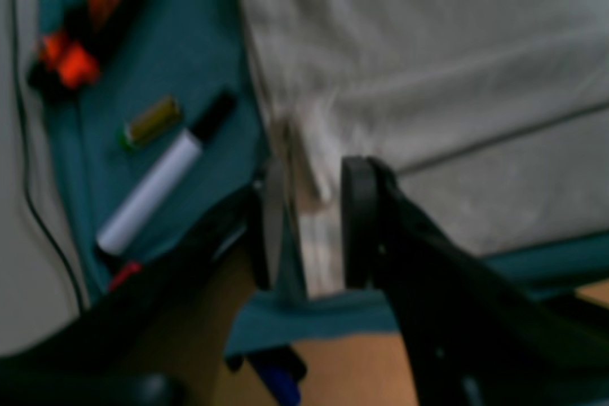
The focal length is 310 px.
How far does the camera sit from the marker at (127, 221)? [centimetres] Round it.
22 centimetres
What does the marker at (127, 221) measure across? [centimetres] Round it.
2 centimetres
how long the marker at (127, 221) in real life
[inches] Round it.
6 inches
